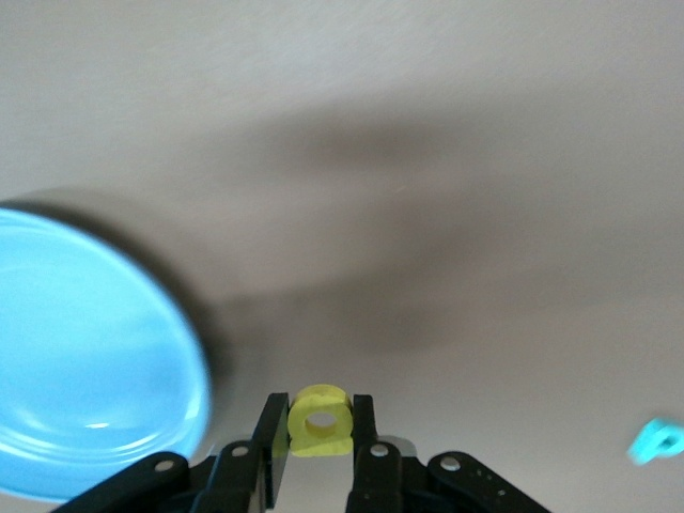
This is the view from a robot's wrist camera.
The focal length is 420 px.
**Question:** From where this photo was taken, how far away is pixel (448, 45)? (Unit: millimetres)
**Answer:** Looking through the camera, pixel (448, 45) is about 185 millimetres away.

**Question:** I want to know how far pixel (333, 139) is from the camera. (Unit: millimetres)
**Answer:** Along the camera's viewing axis, pixel (333, 139) is 201 millimetres out.

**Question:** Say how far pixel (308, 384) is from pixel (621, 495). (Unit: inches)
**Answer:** Straight-line distance, pixel (308, 384) to pixel (621, 495): 9.4 inches.

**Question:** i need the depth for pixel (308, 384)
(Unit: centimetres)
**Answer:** From where the picture was taken, pixel (308, 384) is about 25.8 centimetres away.

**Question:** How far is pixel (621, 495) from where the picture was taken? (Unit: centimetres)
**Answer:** The range from the camera to pixel (621, 495) is 29.3 centimetres.

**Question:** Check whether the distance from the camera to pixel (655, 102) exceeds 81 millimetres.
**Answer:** yes

